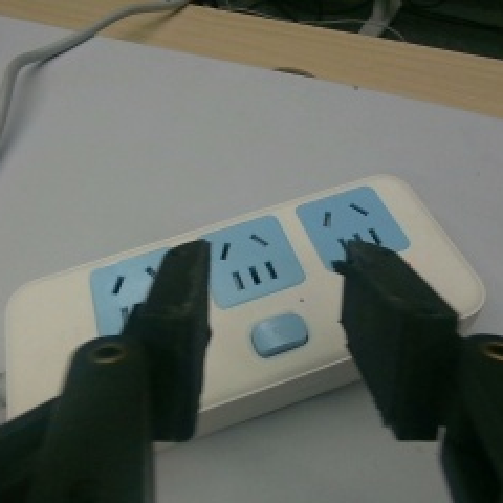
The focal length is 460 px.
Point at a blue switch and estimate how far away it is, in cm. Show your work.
Position in the image: (277, 332)
Edge pixels: (254, 343), (304, 325)
Span in pixels = √((304 − 254)² + (343 − 325)²) = 53 px
Actual span ≈ 1.7 cm
Depth = focal length × actual span / span in pixels = 460 × 1.7 / 53 = 14.8 cm
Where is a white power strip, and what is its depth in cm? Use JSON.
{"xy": [277, 361], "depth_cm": 14.8}
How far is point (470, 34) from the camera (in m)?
1.234
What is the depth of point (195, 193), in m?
0.235
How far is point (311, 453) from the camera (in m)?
0.158
